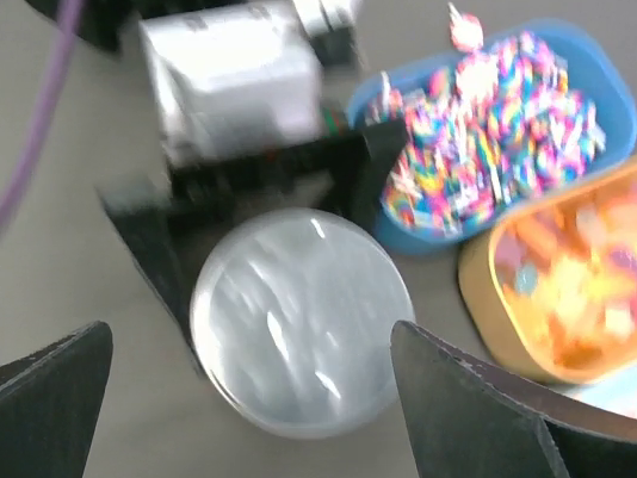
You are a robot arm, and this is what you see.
* **hand lateral shift for the metal lid:** right by 0.7 inches
* **the orange tray at [552, 281] vs the blue tray at [594, 75] nearest fingers:** the orange tray
* **the metal lid forward separation from the gripper tips along the gripper's axis:** 1.1 inches
